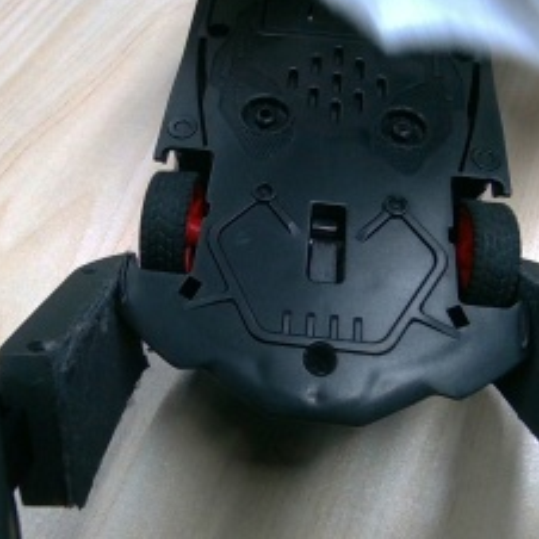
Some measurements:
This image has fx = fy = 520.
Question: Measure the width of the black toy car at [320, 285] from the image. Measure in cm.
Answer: It measures about 5.7cm.

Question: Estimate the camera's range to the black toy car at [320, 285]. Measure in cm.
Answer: That's 7.7cm.

